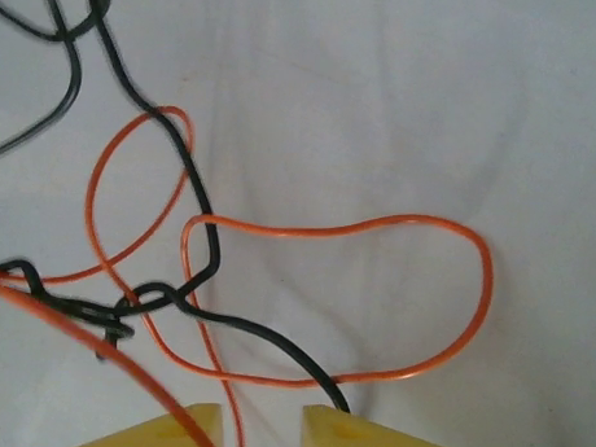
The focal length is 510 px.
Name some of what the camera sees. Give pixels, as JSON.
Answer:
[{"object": "orange cable", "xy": [412, 219]}, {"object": "knot", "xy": [135, 299]}]

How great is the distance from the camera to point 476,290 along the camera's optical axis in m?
0.104

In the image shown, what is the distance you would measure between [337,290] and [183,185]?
0.193ft

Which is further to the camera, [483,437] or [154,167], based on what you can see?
[154,167]

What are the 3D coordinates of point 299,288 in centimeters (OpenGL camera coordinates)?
(0.0, -1.6, -12.7)

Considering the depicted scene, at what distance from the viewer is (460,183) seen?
106mm

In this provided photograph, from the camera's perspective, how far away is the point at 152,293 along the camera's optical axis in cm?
15.4

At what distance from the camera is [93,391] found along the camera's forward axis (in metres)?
0.173

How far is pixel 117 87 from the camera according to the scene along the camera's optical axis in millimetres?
169

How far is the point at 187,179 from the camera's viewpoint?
149 mm

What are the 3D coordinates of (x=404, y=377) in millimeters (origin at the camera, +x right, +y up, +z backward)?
(23, -33, -111)

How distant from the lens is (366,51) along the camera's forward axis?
119 millimetres

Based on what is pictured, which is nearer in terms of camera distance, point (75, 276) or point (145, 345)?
point (145, 345)

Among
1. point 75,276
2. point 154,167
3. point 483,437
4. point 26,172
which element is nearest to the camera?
point 483,437

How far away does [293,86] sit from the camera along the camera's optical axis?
5.10 inches

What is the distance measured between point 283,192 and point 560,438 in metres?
0.079

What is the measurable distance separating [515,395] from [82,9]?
0.598 ft

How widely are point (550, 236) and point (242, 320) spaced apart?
0.242ft
